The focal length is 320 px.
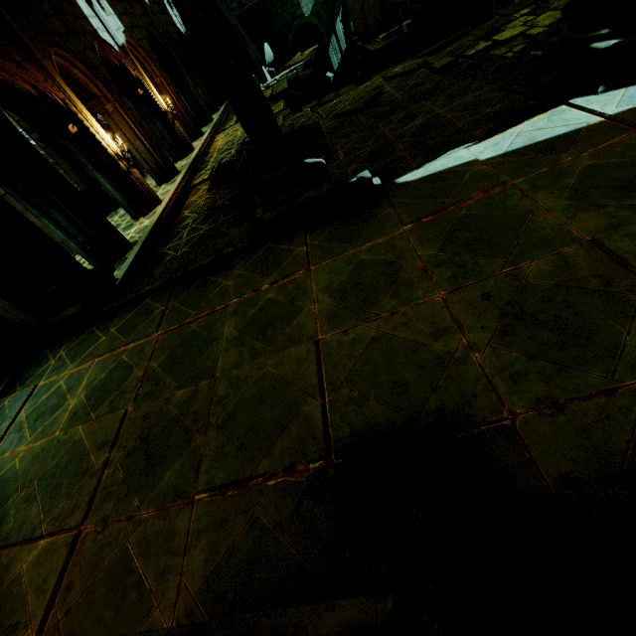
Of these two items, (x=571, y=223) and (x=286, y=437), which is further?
(x=571, y=223)

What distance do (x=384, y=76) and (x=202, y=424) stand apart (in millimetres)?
12803

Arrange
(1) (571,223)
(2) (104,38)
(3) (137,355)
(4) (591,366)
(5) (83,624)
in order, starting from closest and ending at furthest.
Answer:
1. (4) (591,366)
2. (5) (83,624)
3. (1) (571,223)
4. (3) (137,355)
5. (2) (104,38)

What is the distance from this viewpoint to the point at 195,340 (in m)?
3.75

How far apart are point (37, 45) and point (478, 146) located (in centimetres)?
1186

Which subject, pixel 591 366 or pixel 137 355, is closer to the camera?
pixel 591 366

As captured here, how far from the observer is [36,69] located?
824 cm

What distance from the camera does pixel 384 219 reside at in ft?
12.1

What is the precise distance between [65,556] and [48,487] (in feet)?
2.98

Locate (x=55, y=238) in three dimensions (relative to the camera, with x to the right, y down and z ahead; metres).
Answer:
(-9.37, -2.82, 11.34)

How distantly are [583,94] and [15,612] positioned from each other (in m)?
7.09

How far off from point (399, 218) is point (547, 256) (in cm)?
153

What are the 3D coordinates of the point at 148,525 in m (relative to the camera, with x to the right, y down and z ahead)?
(-1.26, 1.54, 2.36)

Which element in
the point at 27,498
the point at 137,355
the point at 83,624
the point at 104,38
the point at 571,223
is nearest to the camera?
the point at 83,624

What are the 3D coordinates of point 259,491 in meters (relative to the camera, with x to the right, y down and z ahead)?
(-0.40, 1.18, 2.17)

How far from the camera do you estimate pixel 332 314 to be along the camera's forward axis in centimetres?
301

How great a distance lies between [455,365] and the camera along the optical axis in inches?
85.4

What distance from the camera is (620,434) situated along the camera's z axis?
158 cm

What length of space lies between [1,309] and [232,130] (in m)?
14.1

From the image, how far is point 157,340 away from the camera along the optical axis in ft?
13.4

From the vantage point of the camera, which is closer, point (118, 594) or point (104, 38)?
point (118, 594)

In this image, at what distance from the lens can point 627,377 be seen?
1.72 meters

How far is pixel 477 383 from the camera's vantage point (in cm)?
203
